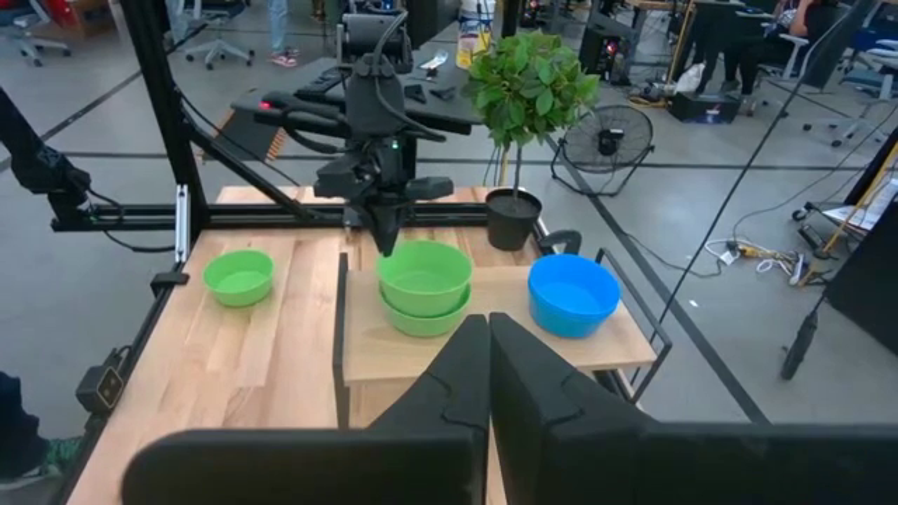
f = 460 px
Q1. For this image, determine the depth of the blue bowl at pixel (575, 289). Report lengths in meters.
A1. 0.63 m from the camera.

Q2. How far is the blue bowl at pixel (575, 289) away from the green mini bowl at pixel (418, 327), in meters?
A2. Just about 0.23 m.

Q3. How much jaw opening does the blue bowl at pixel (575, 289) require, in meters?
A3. Probably around 0.11 m.

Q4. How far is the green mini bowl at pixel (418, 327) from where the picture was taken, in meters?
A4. 0.55 m, roughly.

